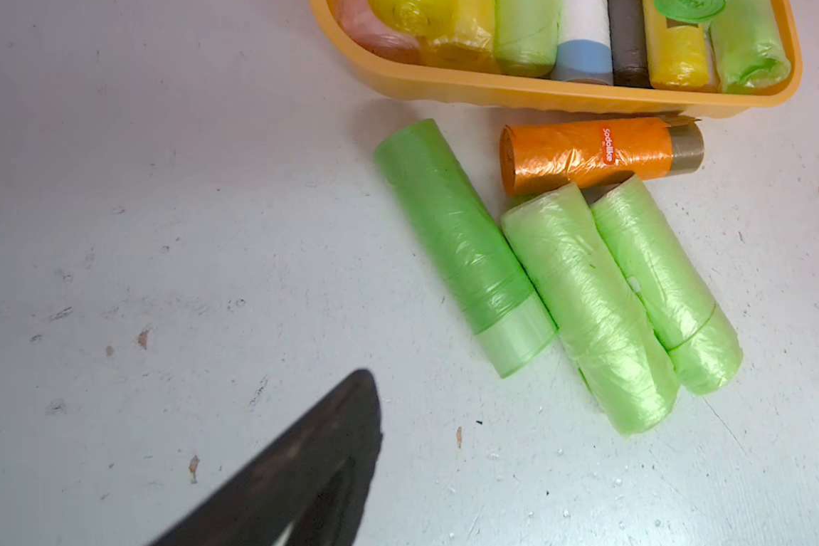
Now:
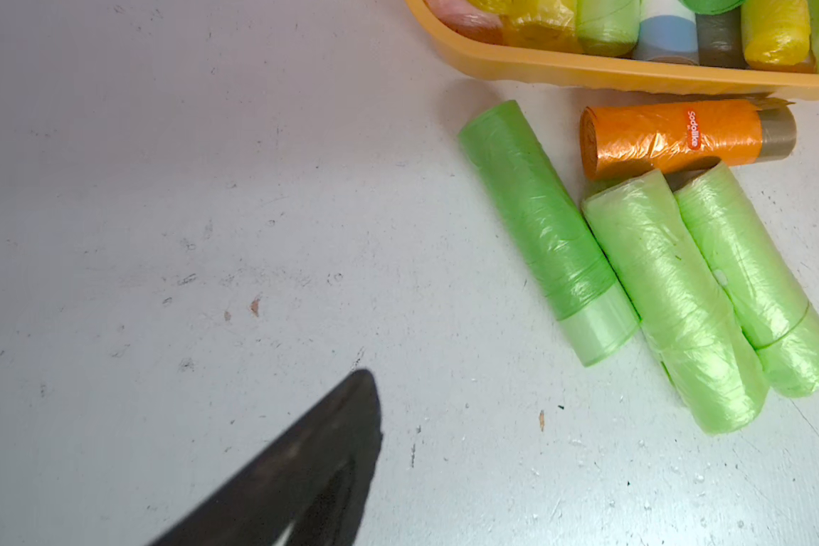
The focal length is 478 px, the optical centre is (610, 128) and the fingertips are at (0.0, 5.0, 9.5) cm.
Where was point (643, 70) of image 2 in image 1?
[562, 90]
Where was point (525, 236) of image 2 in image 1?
[442, 252]
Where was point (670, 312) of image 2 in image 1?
[585, 319]
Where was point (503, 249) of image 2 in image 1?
[420, 267]
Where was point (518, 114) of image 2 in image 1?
[436, 133]
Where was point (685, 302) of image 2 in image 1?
[599, 308]
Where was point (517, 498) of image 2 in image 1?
[433, 518]
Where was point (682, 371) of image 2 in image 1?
[597, 376]
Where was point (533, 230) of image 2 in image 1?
[449, 245]
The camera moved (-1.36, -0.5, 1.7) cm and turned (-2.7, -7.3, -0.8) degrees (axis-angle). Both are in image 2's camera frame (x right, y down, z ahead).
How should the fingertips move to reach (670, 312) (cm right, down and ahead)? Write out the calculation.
Same point in image 1: (585, 319)
Lens distortion: small
Corrected for the turn = (585, 319) rotated by (2.7, 7.3, 0.8) degrees = (643, 294)
Disparity in x = 643 - 670 = -27 px
Pixels from centre = 643 - 610 = 33 px
Depth = (focal length · move right - pixels from centre · move ahead) / disparity = (478 · (-1.36) - 33 · 1.7) / (-27) = (-650.08 - 56.1) / (-27) = -706.18 / (-27) = 26.2 cm
Right of the camera ≈ 3.3 cm
Down from the camera ≈ 9.4 cm
Offset = (right, down, depth) - fingertips = (3.3, 9.4, 26.2) - (0.0, 5.0, 9.5) = (3.3, 4.4, 16.7) cm
Between the fingers? no
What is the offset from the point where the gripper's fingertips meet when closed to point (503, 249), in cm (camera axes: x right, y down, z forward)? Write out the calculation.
Same point in image 1: (420, 267)
Lens distortion: small, but non-square pixels can throw off triangulation
Depth by eye ≈ 29.3 cm
Right of the camera ≈ -6.5 cm
Down from the camera ≈ 7.0 cm
Offset = (right, down, depth) - fingertips = (-6.5, 7.0, 29.3) - (0.0, 5.0, 9.5) = (-6.5, 2.0, 19.8) cm
Between the fingers? no
